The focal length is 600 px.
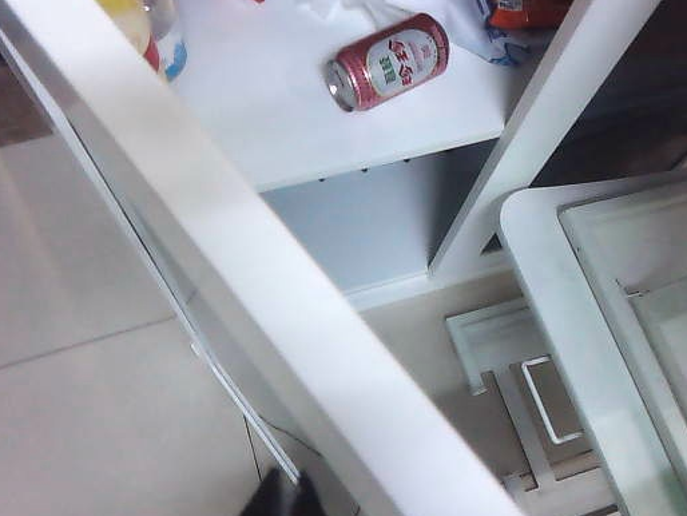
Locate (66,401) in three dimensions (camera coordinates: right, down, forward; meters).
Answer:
(-0.435, 0.226, 0.959)

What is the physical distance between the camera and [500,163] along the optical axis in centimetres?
66.6

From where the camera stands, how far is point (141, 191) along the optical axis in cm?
14.9

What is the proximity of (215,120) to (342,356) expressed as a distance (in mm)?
521

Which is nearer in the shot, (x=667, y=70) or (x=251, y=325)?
(x=251, y=325)

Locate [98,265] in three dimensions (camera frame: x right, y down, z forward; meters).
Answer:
(-0.424, 0.013, 1.051)

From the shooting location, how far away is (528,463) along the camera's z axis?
3.184 feet

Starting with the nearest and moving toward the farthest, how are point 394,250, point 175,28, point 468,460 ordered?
point 468,460 < point 175,28 < point 394,250

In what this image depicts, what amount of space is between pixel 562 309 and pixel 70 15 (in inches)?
24.15

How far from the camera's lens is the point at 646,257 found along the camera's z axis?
69.1cm

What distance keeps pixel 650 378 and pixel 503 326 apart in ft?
1.35

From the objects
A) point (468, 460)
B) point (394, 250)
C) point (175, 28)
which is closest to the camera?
point (468, 460)

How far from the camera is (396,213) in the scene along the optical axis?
1021 millimetres

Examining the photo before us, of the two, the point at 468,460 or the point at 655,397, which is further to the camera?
the point at 655,397

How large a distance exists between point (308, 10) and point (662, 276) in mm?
491

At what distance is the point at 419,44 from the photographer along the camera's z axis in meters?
0.58

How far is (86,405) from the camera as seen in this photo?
0.96m

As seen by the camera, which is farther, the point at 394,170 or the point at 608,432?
the point at 394,170

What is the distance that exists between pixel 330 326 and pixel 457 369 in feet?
3.09

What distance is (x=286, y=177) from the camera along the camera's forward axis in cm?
58.3

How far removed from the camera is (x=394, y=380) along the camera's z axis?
0.12m

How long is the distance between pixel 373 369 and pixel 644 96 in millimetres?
661

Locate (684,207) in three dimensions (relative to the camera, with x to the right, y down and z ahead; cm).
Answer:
(40.2, -5.9, 72.0)
